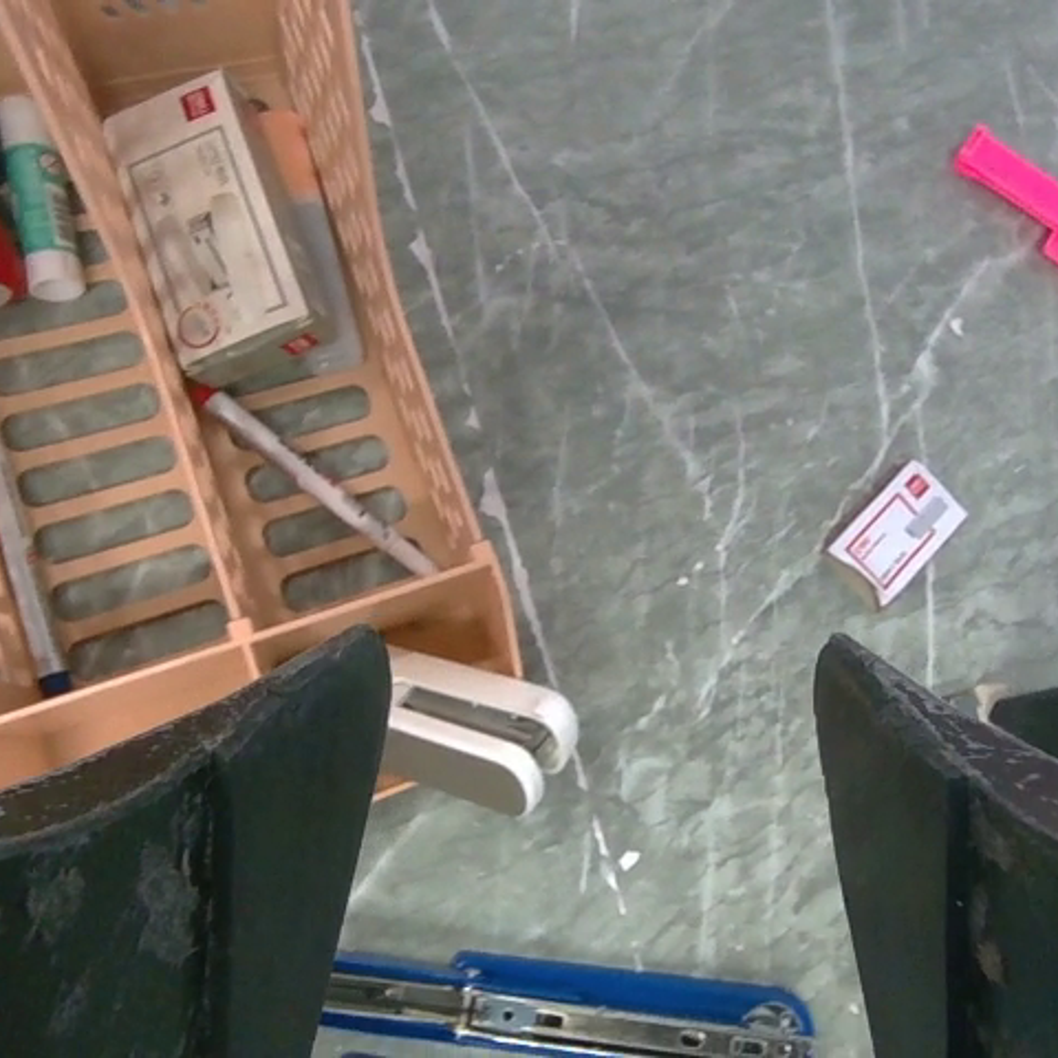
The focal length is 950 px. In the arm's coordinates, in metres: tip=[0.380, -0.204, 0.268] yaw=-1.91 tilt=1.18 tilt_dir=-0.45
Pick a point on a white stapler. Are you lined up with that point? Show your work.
White stapler: at (481, 728)
Spot straight below the gripper: (485, 728)
Error right in the picture ≈ -0.001 m
Error up in the picture ≈ 0.001 m
Picture right, in the arm's axes = (cos(yaw), sin(yaw)) = (cos(-1.91), sin(-1.91)) = (-0.333, -0.943)
Picture up, in the arm's axes = (-sin(yaw), cos(yaw)) = (0.943, -0.333)
Move = error right · picture right + error up · picture up = -0.001 · (-0.333, -0.943) + 0.001 · (0.943, -0.333) = (0.001, 0.001) m
Target = tip + move = (0.380, -0.204) + (0.001, 0.001) = (0.381, -0.203) m
Length of the move = √(0.001² + 0.001²) = 0.001 m
Lined up (within 0.02 m)? 0.001 < 0.02, so yes
